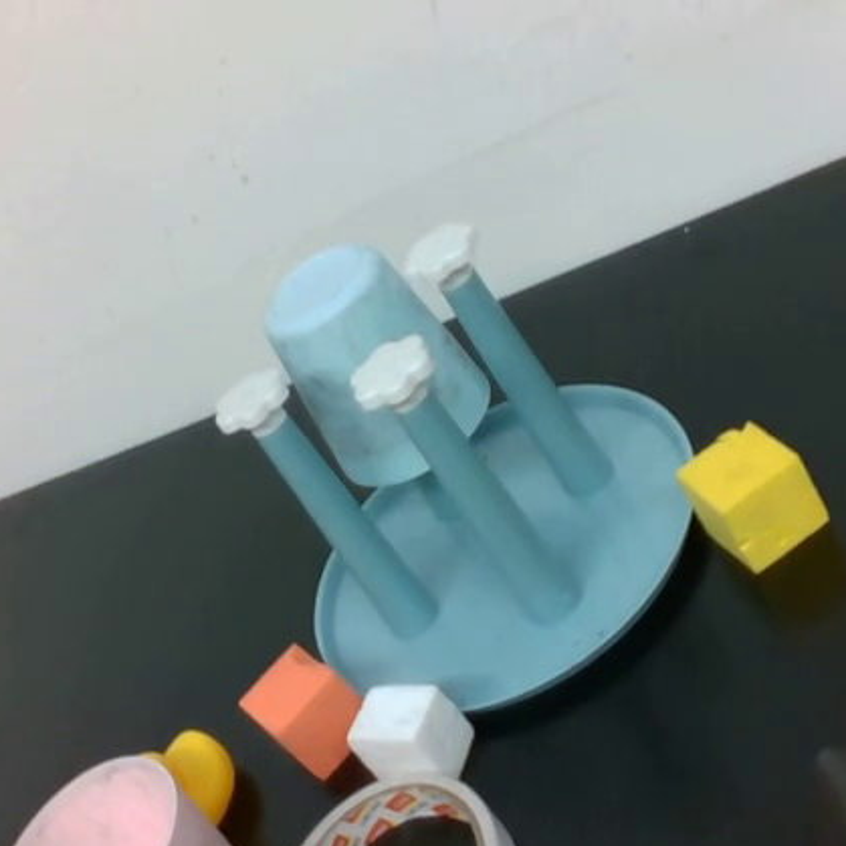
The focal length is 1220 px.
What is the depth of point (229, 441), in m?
0.643
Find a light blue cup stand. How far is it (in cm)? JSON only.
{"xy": [519, 534], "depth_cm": 40.7}
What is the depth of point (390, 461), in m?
0.442
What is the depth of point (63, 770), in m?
0.523
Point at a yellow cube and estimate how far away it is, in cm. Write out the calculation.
Location: (748, 485)
Endpoints: (714, 443), (794, 547)
Size in the image = sqrt((794 - 714)**2 + (547 - 443)**2) = 131 px
Physical size ~ 4.2 cm
Distance = focal length * physical size / size in the image = 1220 * 4.2 / 131 = 39.1 cm
